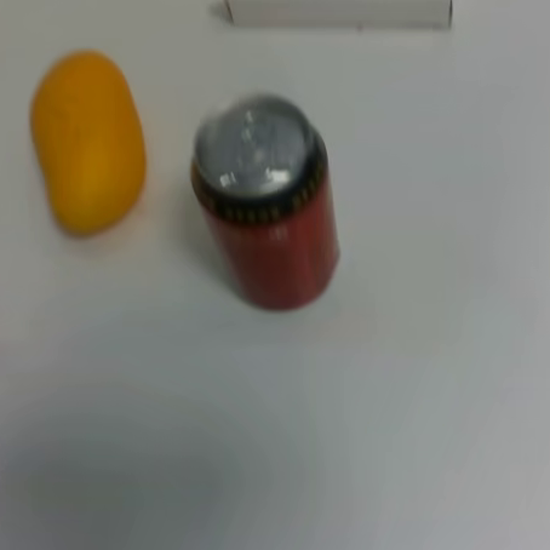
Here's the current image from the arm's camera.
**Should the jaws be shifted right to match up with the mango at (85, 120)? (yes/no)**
No

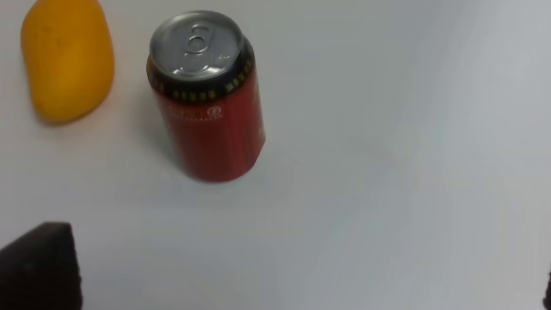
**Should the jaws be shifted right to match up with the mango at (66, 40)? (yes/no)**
No

